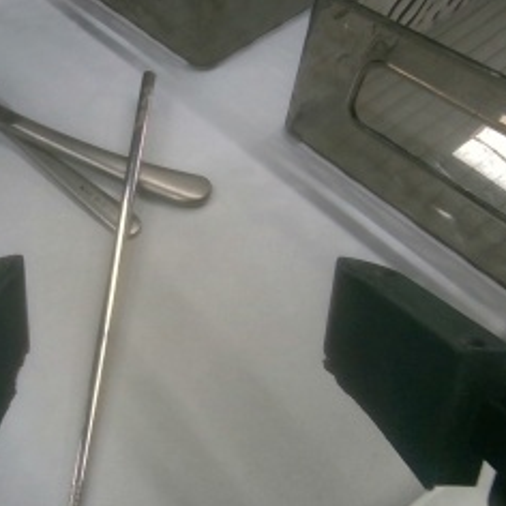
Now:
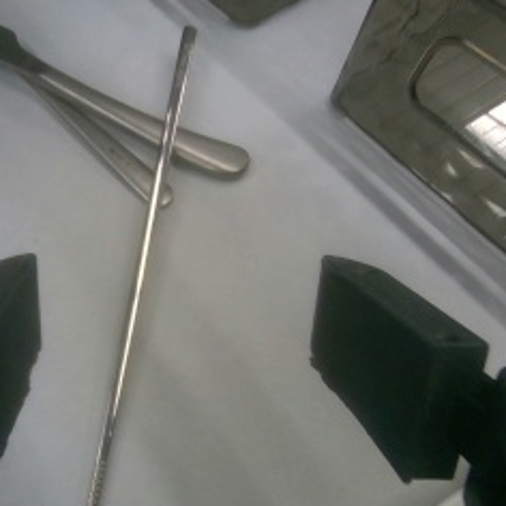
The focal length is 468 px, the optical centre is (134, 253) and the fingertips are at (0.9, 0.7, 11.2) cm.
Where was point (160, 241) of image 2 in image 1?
[130, 268]
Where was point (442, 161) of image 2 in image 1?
[392, 175]
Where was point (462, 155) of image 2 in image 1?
[409, 169]
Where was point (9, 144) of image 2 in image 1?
out of view
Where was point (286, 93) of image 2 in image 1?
[243, 125]
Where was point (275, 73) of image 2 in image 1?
[233, 108]
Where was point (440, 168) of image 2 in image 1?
[391, 182]
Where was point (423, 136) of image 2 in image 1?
[372, 153]
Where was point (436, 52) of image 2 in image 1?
[366, 75]
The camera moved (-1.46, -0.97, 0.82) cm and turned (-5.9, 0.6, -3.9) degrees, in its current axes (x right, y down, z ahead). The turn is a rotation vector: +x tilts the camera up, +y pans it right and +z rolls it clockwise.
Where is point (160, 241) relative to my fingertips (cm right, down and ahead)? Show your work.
Same point in image 1: (130, 268)
Lens distortion: small
Without the rotation = (130, 268) rotated by (5.9, -0.6, 3.9) degrees = (126, 219)
Parallax in x = 126 − 160 = -34 px
Pixels from centre = 126 − 134 = -8 px
Depth = (focal length × move right − pixels from centre × move ahead) / parallax = (468 × (-1.46) − (-8) × 0.82) / (-34) = (-683.28 − (-6.56)) / (-34) = -676.72 / (-34) = 19.9 cm
Right of the camera = (x − centre x) × depth / focal length = (160 − 134) × 19.9 / 468 = 1.1 cm
Down from the camera = (y − centre y) × depth / focal length = (241 − 253) × 19.9 / 468 = -0.5 cm
Offset = (right, down, depth) − fingertips = (1.1, -0.5, 19.9) − (0.9, 0.7, 11.2) = (0.2, -1.2, 8.7) cm
Would the fingertips close on that exact spot? no
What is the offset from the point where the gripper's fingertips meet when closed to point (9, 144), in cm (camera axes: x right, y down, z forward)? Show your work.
Same point in image 1: out of view, so can't triangulate
Depth ≈ 22.3 cm
Right of the camera = (x − centre x) × depth / focal length = (9 − 134) × 22.3 / 468 = -6.0 cm
Down from the camera = (y − centre y) × depth / focal length = (144 − 253) × 22.3 / 468 = -5.2 cm
Offset = (right, down, depth) − fingertips = (-6.0, -5.2, 22.3) − (0.9, 0.7, 11.2) = (-6.9, -5.9, 11.1) cm
Would the fingertips close on that exact spot? no
